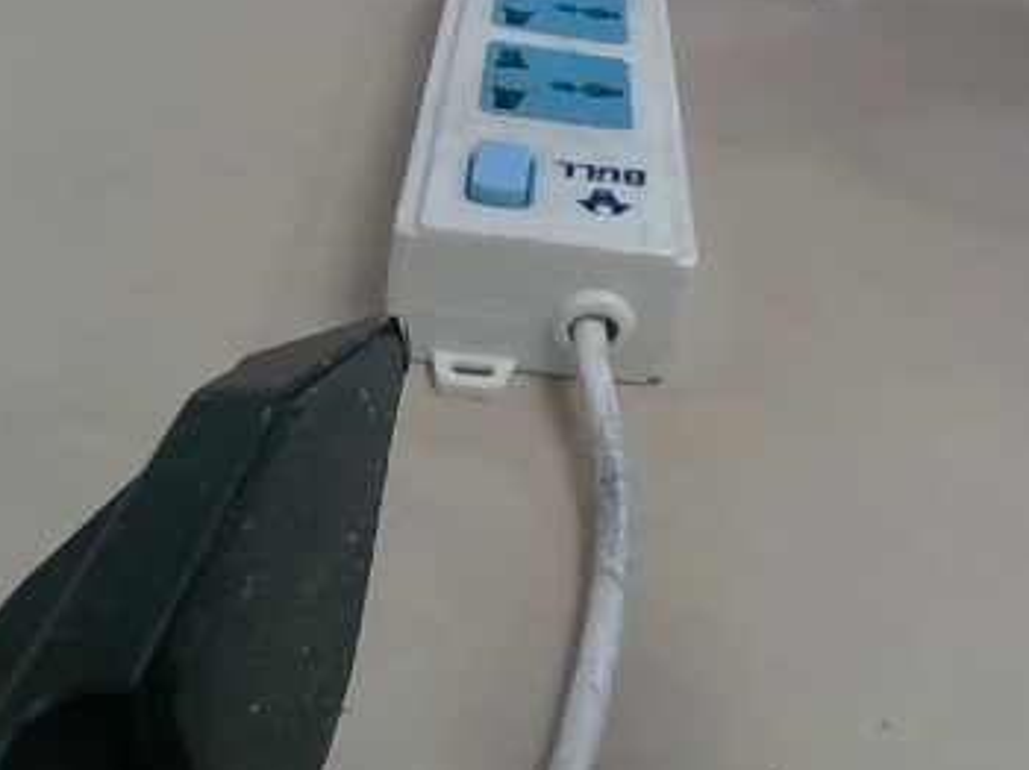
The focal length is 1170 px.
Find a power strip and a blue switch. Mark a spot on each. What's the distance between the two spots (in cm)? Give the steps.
Power strip: at (542, 213), depth ≈ 21.3 cm
Blue switch: at (504, 166), depth ≈ 21.6 cm
Offset across the image ≈ 1.2 cm
Depth offset = 21.6 - 21.3 = 0.3 cm
Distance = sqrt(offset across the image^2 + depth offset^2) = sqrt(1.2^2 + 0.3^2) = 1.2 cm
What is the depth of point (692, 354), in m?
0.247
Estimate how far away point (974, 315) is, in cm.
28.0
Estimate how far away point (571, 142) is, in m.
0.234
